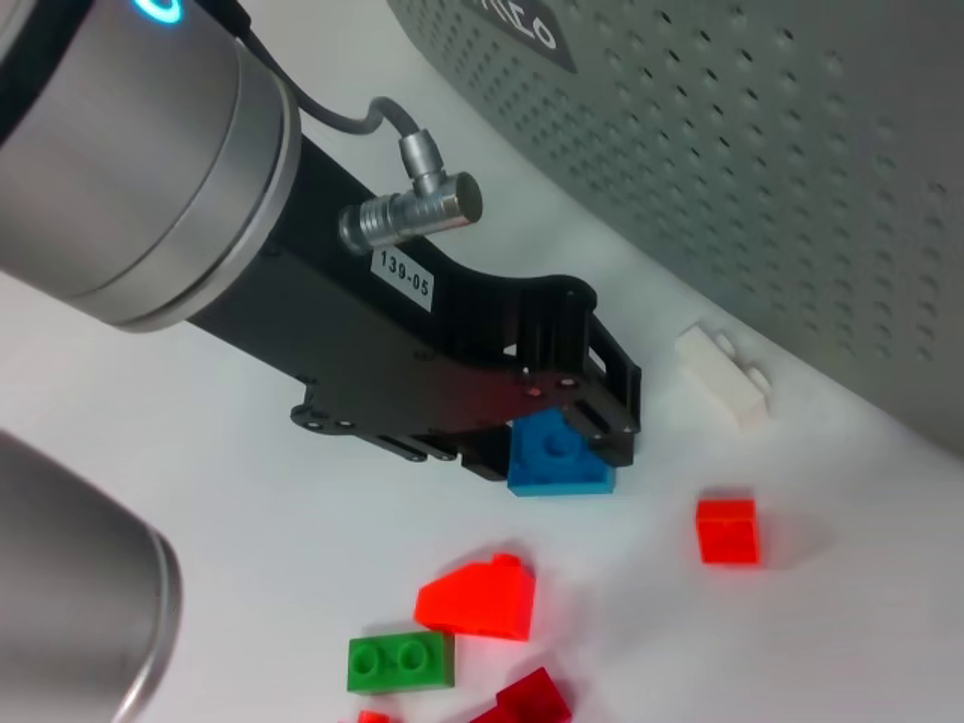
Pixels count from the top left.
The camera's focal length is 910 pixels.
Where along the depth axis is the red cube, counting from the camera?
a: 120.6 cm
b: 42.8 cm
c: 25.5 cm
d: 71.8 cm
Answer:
c
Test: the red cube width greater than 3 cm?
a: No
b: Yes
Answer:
a
